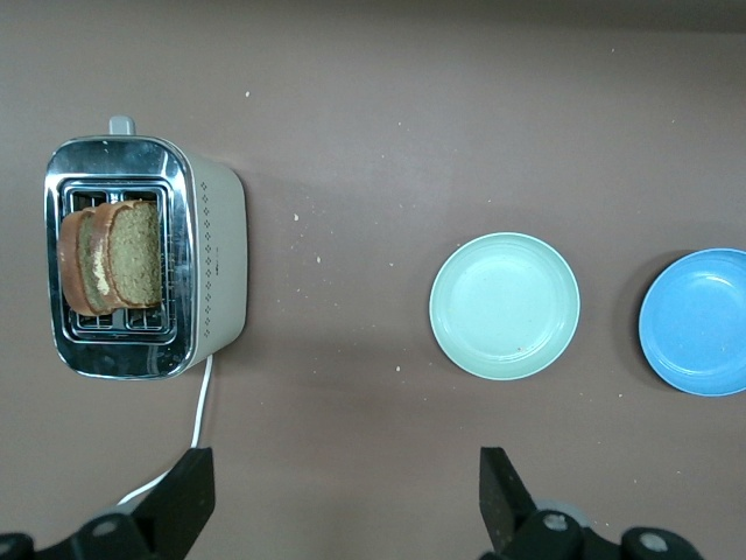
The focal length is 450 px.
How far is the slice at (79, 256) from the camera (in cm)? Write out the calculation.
Actual span ≈ 9.7 cm
Edge pixels: (71, 213), (90, 315)
Apparent span = √((90 - 71)² + (315 - 213)²) = 104 px
Distance = focal length × actual span / apparent span = 450 × 9.7 / 104 = 42.0 cm
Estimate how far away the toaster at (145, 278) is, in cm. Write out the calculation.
Actual span ≈ 24.3 cm
Edge pixels: (145, 137), (145, 378)
Apparent span = 378 - 137 = 241 px
Distance = focal length × actual span / apparent span = 450 × 24.3 / 241 = 45.4 cm
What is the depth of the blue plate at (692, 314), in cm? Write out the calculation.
Actual span ≈ 18.9 cm
Edge pixels: (692, 253), (692, 393)
Apparent span = 393 - 253 = 140 px
Distance = focal length × actual span / apparent span = 450 × 18.9 / 140 = 60.8 cm
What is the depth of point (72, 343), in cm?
46.1
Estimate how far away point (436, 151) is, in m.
0.607
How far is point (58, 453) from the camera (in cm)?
67.2
